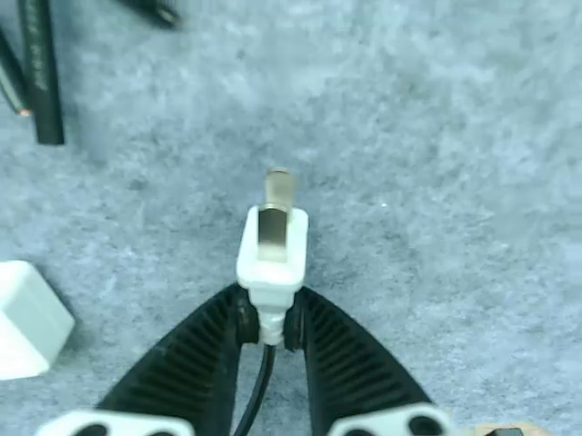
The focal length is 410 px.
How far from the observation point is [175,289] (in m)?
0.124

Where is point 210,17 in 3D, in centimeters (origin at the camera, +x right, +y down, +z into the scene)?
(-1.8, -4.0, 8.2)

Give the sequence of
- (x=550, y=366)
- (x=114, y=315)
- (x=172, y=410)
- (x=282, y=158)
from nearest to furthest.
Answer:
1. (x=172, y=410)
2. (x=282, y=158)
3. (x=114, y=315)
4. (x=550, y=366)

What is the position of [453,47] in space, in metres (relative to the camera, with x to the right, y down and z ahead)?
(0.033, -0.037, 0.089)

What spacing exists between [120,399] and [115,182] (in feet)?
0.166

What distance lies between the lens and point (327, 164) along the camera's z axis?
0.338 ft

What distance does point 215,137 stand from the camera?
0.318 feet

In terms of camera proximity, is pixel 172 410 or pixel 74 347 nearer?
pixel 172 410

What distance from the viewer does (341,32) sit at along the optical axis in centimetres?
8.6

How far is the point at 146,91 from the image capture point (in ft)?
0.294

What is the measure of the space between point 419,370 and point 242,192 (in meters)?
0.102

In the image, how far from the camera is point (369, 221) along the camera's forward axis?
0.114 meters

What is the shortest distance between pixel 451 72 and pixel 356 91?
0.022 meters

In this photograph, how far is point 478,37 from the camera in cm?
8.8

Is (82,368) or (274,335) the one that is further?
(82,368)

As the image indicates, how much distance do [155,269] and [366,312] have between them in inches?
2.67

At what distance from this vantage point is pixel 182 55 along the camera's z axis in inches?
3.38
